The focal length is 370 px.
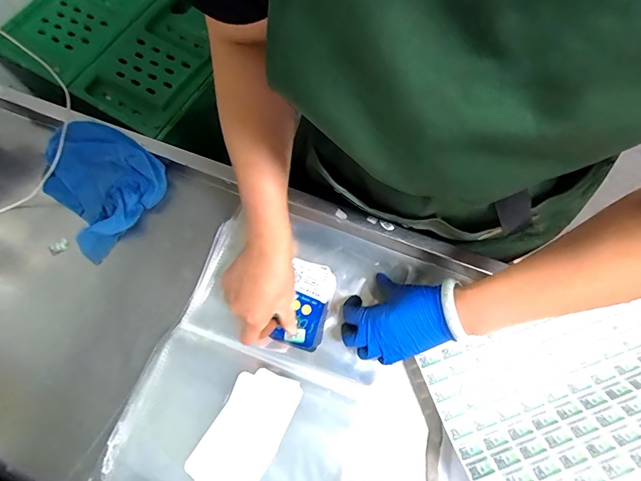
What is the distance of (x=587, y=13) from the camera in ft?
0.539

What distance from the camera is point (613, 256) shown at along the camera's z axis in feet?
1.010

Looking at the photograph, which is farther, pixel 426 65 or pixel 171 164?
pixel 171 164

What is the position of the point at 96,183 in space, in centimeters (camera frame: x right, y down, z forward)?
(-29.4, -7.5, 48.6)

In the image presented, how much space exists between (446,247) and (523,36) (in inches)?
13.22

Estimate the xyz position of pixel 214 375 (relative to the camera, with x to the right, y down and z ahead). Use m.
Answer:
(-0.126, 0.160, 0.440)

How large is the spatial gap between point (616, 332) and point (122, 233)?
0.639 metres

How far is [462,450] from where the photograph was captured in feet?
1.311

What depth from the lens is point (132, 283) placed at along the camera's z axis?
50.0cm

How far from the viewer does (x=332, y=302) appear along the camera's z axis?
0.488 m

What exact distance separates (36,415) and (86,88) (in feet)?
1.604

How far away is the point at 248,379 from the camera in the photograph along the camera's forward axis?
43.4 cm

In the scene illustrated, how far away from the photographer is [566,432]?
384mm

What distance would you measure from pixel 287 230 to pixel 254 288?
0.238ft

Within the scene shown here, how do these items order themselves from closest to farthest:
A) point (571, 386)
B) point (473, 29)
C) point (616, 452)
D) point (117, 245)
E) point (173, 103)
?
point (473, 29) → point (616, 452) → point (571, 386) → point (117, 245) → point (173, 103)

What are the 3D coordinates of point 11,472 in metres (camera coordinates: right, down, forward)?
(-0.364, 0.274, 0.437)

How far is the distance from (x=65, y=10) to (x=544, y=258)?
859 mm

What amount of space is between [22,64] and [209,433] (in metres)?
0.660

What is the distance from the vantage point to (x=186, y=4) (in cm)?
68.4

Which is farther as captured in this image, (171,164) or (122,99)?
(122,99)

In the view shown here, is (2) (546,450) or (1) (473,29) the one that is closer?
(1) (473,29)

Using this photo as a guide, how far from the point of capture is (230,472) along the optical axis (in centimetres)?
41.4

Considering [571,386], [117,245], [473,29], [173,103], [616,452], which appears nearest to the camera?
[473,29]
